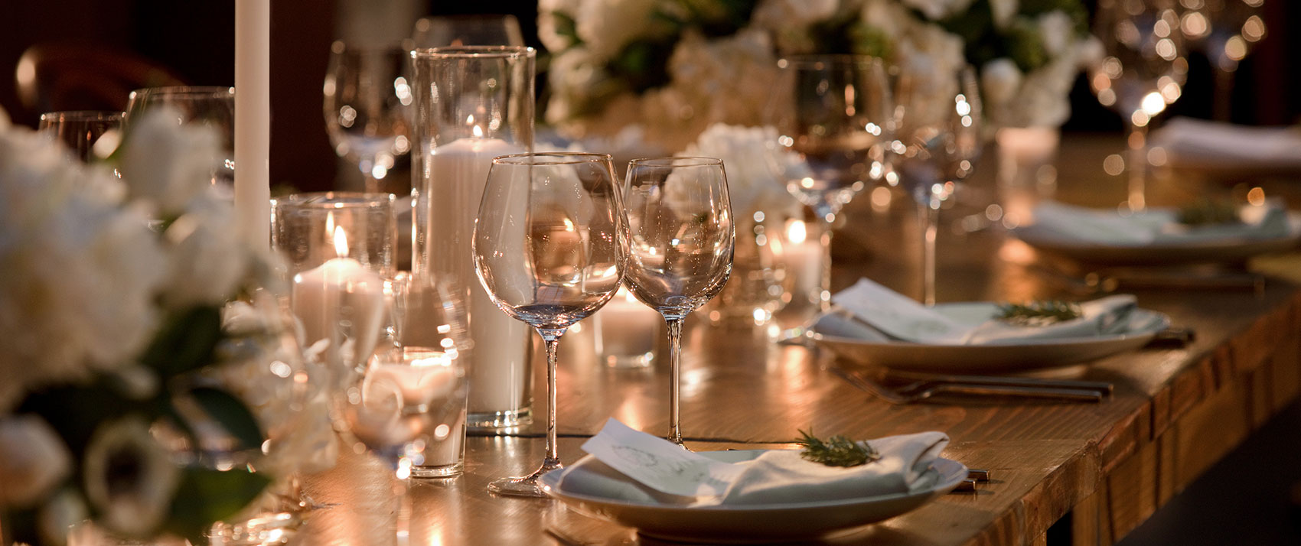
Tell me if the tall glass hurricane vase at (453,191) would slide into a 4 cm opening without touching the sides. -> no
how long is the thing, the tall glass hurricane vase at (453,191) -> 27 cm
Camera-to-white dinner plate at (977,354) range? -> 163 cm
